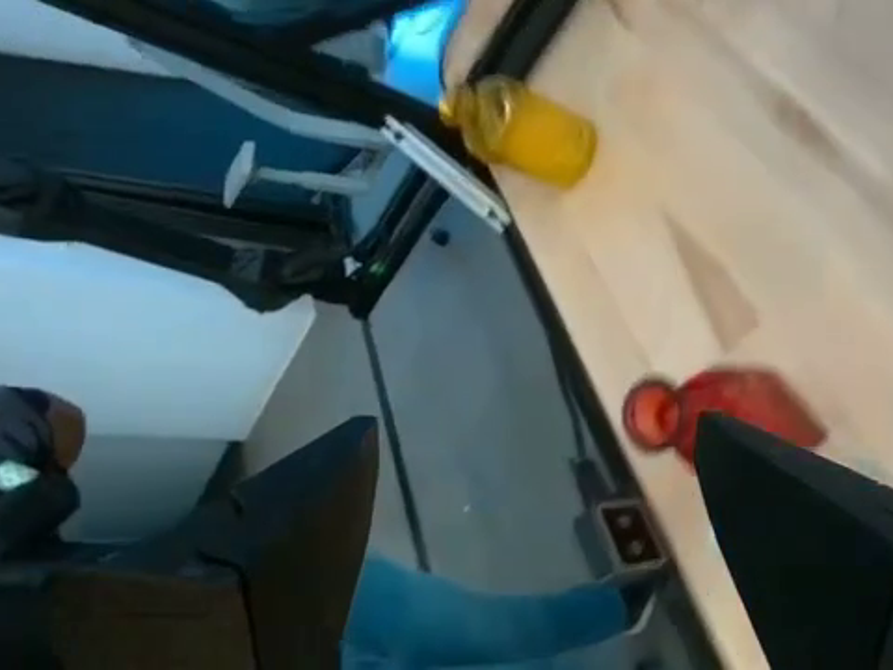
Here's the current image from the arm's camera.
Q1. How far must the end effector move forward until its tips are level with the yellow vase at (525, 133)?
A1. 39.8 cm

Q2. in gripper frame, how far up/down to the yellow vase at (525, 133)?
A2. up by 3.8 cm

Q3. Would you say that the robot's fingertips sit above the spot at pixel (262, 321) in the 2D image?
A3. no

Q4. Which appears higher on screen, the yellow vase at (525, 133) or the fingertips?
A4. the yellow vase at (525, 133)

